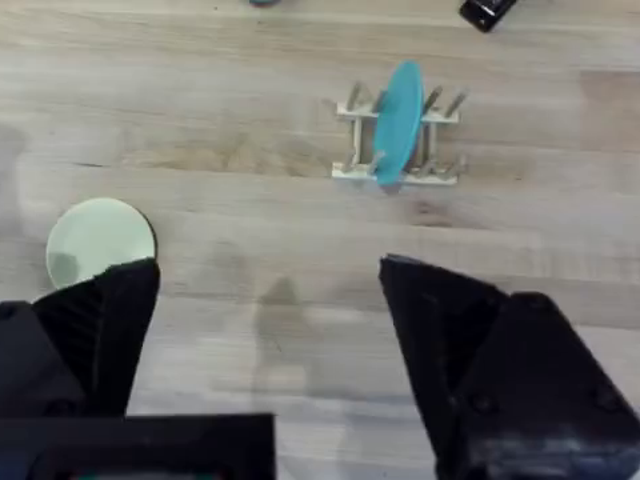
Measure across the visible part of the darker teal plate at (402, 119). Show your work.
Actual size ≈ 11.2 cm
Opposite edges: (386, 185), (411, 61)
Size in pixels = √((411 − 386)² + (185 − 61)²) = 126 px
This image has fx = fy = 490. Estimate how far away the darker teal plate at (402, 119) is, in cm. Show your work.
Distance = focal length × actual size ÷ size in pixels = 490 × 11.2 ÷ 126 = 43.6 cm
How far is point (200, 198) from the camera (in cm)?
52.2
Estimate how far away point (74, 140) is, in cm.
53.9
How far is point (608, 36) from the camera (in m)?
0.531
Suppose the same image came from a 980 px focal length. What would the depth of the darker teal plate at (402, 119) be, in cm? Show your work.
Distance = focal length × actual size ÷ size in pixels = 980 × 11.2 ÷ 126 = 87.1 cm
